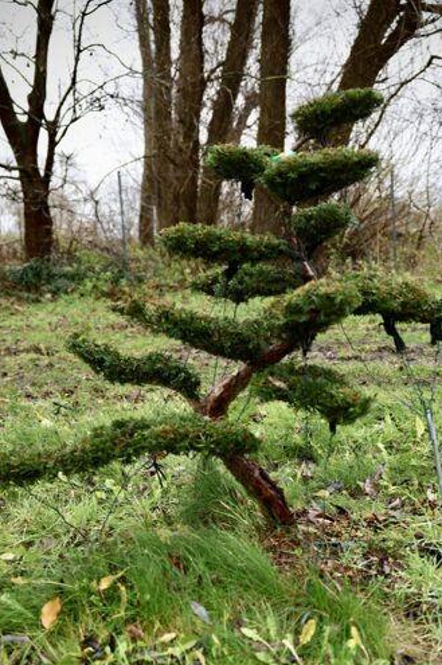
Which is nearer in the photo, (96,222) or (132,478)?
(132,478)

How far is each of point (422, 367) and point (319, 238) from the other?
3.12 meters

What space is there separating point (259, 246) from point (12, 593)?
166 centimetres

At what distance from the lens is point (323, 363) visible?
5.73 metres

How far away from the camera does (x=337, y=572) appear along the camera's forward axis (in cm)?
237

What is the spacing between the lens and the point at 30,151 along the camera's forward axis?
10199mm

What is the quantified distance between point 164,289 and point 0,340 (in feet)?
11.4

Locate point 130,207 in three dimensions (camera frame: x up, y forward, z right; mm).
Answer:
(2642, 12945, -1905)

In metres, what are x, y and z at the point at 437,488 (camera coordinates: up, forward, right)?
(-0.81, 3.08, 1.13)

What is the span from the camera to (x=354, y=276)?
2.30 meters

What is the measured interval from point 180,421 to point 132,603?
71cm

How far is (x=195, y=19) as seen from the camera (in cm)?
1112

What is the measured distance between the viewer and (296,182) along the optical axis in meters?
2.38

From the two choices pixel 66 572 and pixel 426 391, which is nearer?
pixel 66 572

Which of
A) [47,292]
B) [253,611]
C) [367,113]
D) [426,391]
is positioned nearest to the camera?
[253,611]

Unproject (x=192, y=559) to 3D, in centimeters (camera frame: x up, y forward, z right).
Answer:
(-90, 235, -11)

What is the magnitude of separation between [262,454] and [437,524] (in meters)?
1.18

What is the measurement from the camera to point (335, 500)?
3.01 metres

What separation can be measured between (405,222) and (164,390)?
8.06 meters

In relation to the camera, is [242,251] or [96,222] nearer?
[242,251]

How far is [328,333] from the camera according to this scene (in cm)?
730

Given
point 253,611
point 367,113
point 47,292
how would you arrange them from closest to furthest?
point 253,611 → point 367,113 → point 47,292

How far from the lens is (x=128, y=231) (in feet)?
40.6
